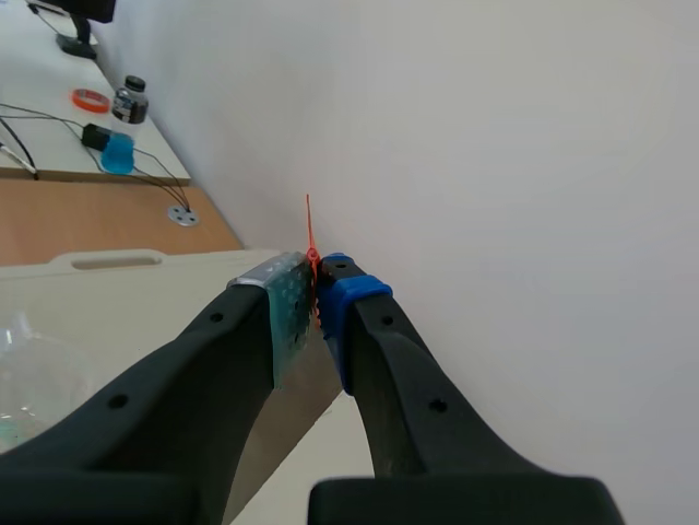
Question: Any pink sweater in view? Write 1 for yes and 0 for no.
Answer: 0

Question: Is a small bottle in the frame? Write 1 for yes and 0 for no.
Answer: 1

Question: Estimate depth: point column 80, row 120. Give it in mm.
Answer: 1068mm

